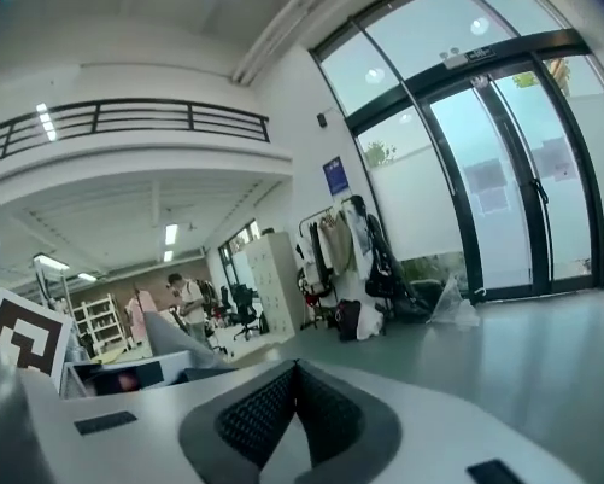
**Question:** At what distance from the camera does the surface at (209,116) appear?
A) 0.48 m B) 4.86 m C) 1.04 m D) 2.25 m
**Answer:** D

**Question:** Please identify which of the surface at (443,289) and the surface at (207,249) is nearest the camera.
A) the surface at (443,289) B) the surface at (207,249)
**Answer:** A

**Question:** How far is the surface at (406,180) from me, looking through this camera?
A) 1.14 m B) 1.94 m C) 3.30 m
**Answer:** B

**Question:** How much is the distance from the surface at (207,249) to the surface at (193,162)?
A) 3.98 m B) 1.92 m C) 8.25 m D) 0.93 m
**Answer:** A

**Question:** Estimate the camera's range to the surface at (438,215).
A) 2.97 m B) 1.76 m C) 8.44 m D) 5.00 m
**Answer:** B

